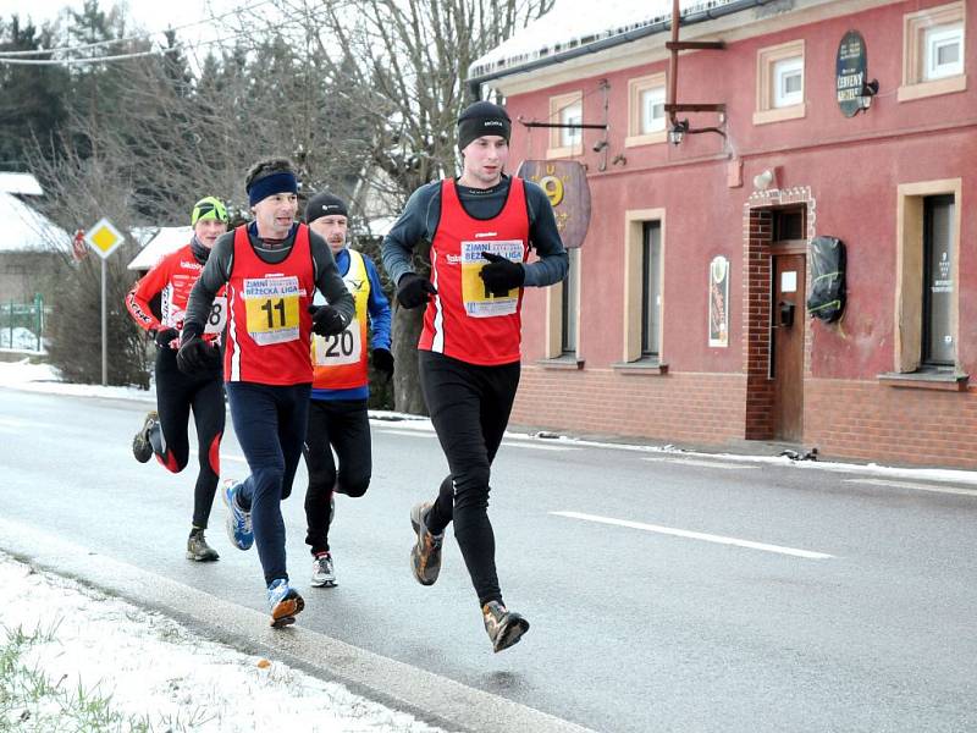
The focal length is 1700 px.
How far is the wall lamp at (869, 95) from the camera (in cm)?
1845.3
